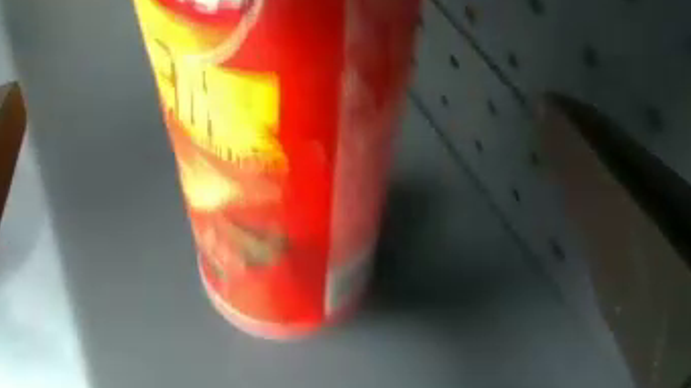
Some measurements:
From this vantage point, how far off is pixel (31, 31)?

It's about 33.9 cm away.

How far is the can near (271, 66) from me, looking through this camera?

The depth is 13.5 cm.

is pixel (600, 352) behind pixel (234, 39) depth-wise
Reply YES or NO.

YES

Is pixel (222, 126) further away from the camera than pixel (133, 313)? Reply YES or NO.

NO

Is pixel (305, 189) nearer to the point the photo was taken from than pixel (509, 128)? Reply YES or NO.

YES

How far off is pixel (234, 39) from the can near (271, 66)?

About 1.0 cm apart.

